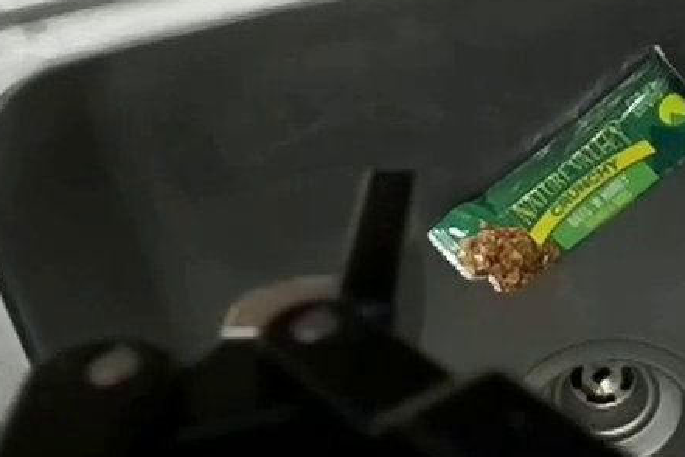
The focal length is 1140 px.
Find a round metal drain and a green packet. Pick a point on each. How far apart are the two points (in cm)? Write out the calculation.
Round metal drain: at (622, 386), depth ≈ 54.3 cm
Green packet: at (505, 233), depth ≈ 49.3 cm
Gap across the image ≈ 9.6 cm
Depth gap = 54.3 - 49.3 = 5.0 cm
Straight-line distance = √(gap across the image² + depth gap²) = √(9.6² + 5.0²) = 10.8 cm
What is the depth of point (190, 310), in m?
0.501
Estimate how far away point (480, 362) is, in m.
0.532
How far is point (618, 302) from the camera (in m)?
0.523
